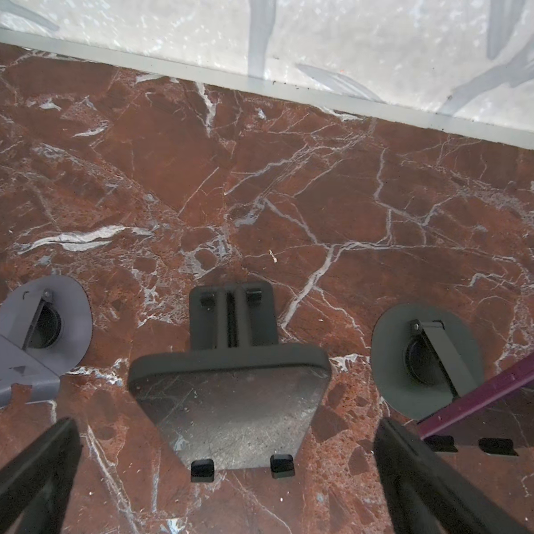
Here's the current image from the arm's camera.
How far left or right of the fingertips is the grey stand at [37, 341]? [meters] Positive means left. -> 0.154
From the fingertips, how far forward (along the gripper axis) is the grey stand at [37, 341]? [meters] -> 0.136
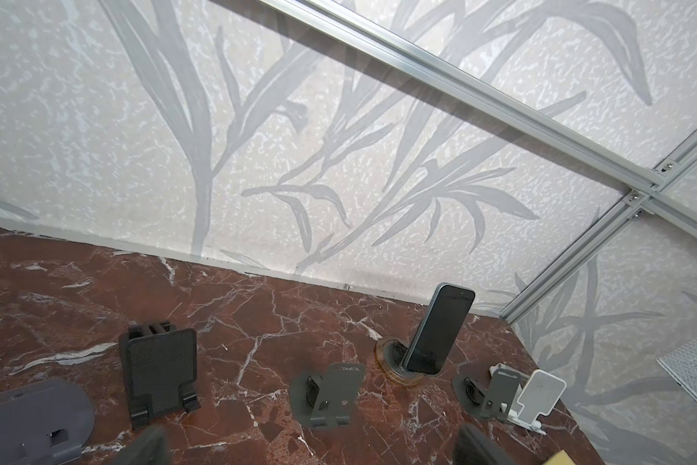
How far left or right of the fingertips is the grey plastic stand at [34, 423]? [meters] Count left as positive. -> 0.238
From the fingertips, how far forward (along the gripper axis) is the grey plastic stand at [34, 423]? [meters] -> 0.121
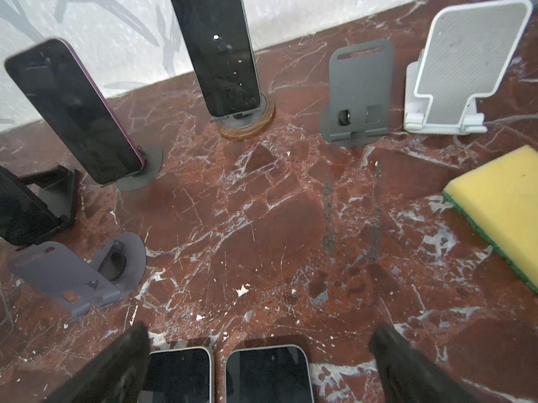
How far left or right of the fingertips is the grey-purple stand at [47, 265]? [meters] Use signs: + is left. -> 0.188
From the fingertips, how far forward (along the gripper axis) is the dark phone at [47, 72]? [meters] -> 0.212
